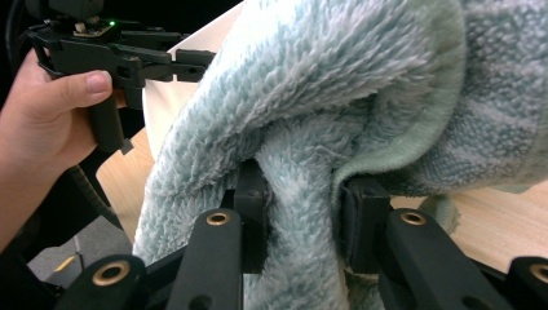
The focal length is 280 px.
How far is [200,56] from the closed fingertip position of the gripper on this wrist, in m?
0.141

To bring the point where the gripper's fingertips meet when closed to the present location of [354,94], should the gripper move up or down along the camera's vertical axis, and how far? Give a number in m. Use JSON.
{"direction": "up", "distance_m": 0.020}

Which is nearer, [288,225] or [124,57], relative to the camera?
[288,225]

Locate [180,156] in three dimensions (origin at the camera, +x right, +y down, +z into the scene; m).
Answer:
(-0.025, 0.001, 0.076)

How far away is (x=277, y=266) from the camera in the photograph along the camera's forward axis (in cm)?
7.5

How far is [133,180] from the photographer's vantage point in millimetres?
398

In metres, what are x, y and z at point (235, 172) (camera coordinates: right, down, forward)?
(-0.011, 0.005, 0.085)

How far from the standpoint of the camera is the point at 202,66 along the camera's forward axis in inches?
8.38

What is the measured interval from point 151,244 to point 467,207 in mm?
213

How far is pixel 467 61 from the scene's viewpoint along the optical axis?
0.063 metres

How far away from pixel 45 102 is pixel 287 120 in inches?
7.54

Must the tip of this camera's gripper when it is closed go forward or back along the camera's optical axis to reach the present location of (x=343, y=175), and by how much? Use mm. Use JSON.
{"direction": "back", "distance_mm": 34}

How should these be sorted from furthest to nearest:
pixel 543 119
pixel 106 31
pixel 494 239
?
pixel 106 31 → pixel 494 239 → pixel 543 119

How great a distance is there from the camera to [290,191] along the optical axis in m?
0.075

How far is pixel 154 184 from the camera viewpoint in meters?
0.083

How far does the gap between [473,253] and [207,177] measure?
19.2cm

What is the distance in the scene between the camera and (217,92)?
0.226 feet

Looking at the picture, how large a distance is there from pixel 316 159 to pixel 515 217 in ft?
0.628

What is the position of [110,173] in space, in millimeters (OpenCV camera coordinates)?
(-254, 30, 436)

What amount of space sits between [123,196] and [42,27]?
0.245 m

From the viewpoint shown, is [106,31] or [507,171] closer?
[507,171]

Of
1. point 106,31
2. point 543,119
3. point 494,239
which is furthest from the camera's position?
point 106,31

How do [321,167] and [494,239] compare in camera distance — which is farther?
[494,239]

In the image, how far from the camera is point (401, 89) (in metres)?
0.065

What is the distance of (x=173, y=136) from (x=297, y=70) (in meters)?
0.039

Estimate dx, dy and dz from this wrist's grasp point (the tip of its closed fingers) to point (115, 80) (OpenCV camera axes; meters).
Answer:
(-0.118, -0.058, 0.080)

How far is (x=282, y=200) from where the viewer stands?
76mm
